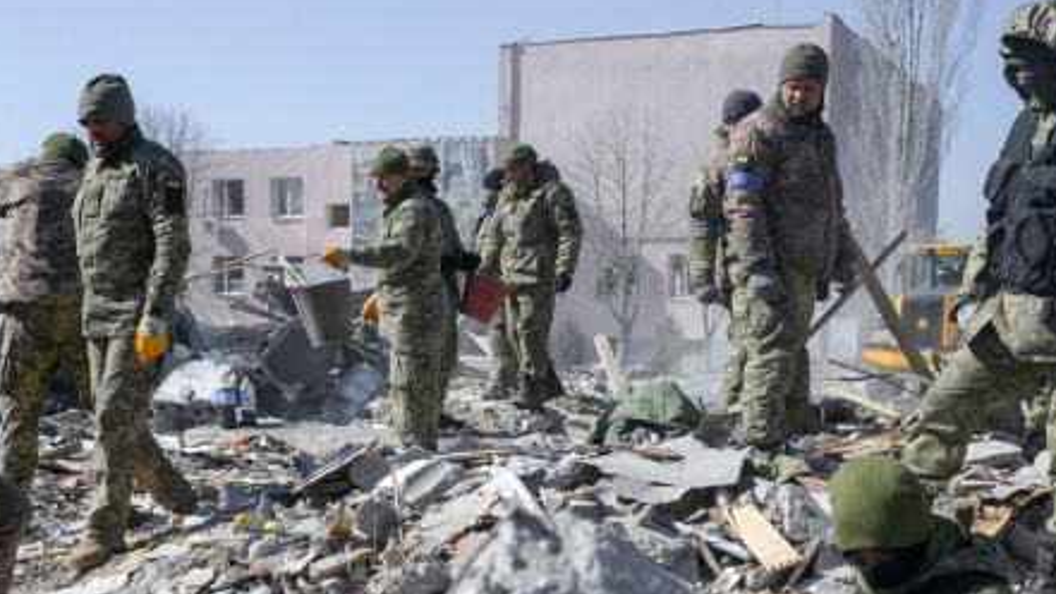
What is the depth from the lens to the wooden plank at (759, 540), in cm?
497.7
